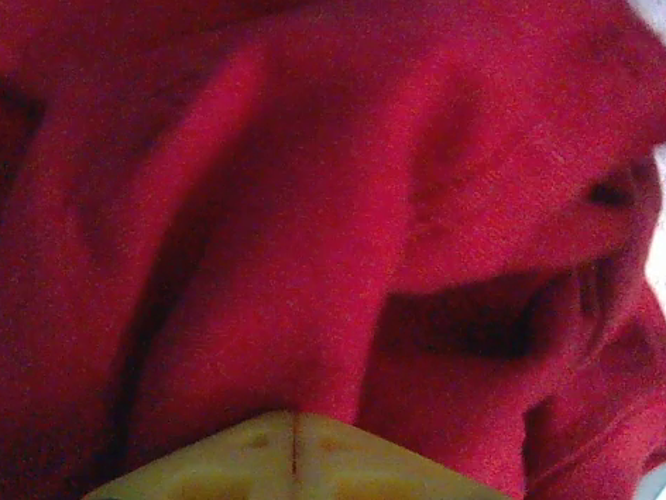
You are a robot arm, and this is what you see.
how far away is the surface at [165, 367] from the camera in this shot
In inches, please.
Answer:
Approximately 3.1 inches.
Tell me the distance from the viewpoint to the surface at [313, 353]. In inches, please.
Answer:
Looks like 3.2 inches.
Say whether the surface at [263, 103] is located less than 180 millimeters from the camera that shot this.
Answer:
yes
